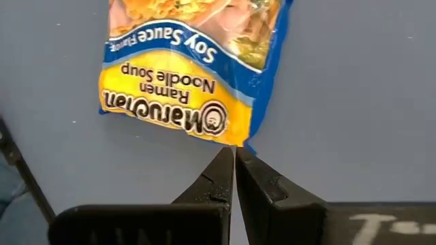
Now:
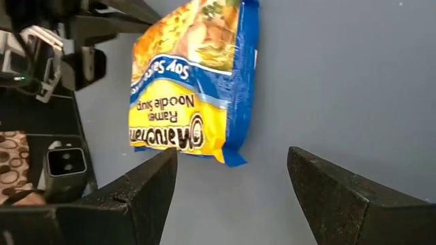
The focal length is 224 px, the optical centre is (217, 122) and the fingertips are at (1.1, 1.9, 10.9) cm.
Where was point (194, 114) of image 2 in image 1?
[211, 100]
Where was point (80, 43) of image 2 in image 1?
out of view
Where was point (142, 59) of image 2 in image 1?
[135, 10]
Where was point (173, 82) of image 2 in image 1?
[189, 60]
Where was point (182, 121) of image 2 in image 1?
[194, 104]
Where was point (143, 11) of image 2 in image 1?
out of view
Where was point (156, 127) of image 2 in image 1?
[153, 101]
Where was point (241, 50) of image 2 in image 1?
[272, 49]
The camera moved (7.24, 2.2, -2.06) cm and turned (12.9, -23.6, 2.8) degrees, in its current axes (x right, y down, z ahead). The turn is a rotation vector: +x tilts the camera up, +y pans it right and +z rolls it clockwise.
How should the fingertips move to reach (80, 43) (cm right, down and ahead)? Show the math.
Match in image 1: out of view, so can't triangulate
Depth ≈ 21.2 cm
Right of the camera = (x − centre x) × depth / focal length = (80 − 217) × 21.2 / 224 = -13.0 cm
Down from the camera = (y − centre y) × depth / focal length = (43 − 122) × 21.2 / 224 = -7.5 cm
From the fingertips = (right, down, depth) − fingertips = (-13.0, -7.5, 21.2) − (1.1, 1.9, 10.9) = (-14.1, -9.4, 10.3) cm
Between the fingers? no
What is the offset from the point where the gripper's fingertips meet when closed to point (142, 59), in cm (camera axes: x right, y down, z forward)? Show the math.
Match in image 1: (135, 10)
Lens distortion: small
Without the rotation = (135, 10) rotated by (-12.9, 23.6, -2.8) degrees = (230, 74)
Disparity in x = 230 − 142 = 88 px
Pixels from centre = 230 − 217 = 13 px
Depth = (focal length × move right − pixels from centre × move ahead) / disparity = (224 × 7.24 − 13 × (-2.06)) / 88 = (1621.76 − (-26.78)) / 88 = 1648.54 / 88 = 18.7 cm
Right of the camera = (x − centre x) × depth / focal length = (142 − 217) × 18.7 / 224 = -6.3 cm
Down from the camera = (y − centre y) × depth / focal length = (59 − 122) × 18.7 / 224 = -5.3 cm
From the fingertips = (right, down, depth) − fingertips = (-6.3, -5.3, 18.7) − (1.1, 1.9, 10.9) = (-7.4, -7.2, 7.8) cm
Between the fingers? no
